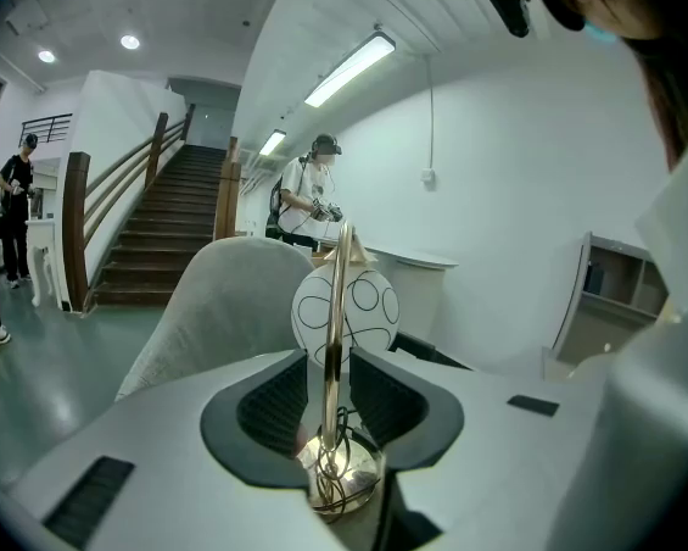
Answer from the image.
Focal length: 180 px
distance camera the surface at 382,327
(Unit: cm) 17.9 cm
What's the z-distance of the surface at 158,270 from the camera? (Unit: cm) 125.5 cm
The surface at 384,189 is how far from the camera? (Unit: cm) 156.6 cm
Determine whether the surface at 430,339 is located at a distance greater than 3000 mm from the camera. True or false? false
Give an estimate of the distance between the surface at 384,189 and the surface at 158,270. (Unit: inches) 88.9 in
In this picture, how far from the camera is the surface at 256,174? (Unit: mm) 4293 mm
